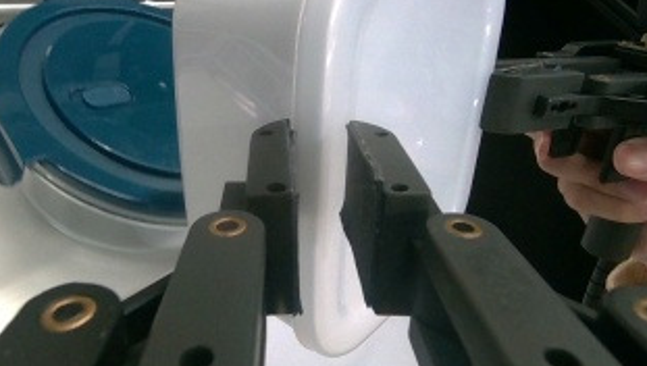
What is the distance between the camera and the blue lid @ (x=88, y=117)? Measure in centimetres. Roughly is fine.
19 centimetres
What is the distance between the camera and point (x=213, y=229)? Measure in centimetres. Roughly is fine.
7 centimetres
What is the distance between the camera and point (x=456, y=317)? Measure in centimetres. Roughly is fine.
6 centimetres
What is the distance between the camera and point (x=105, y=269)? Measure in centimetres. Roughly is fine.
22 centimetres
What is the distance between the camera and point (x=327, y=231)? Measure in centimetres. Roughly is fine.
12 centimetres
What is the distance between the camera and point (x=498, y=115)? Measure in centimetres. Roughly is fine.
19 centimetres
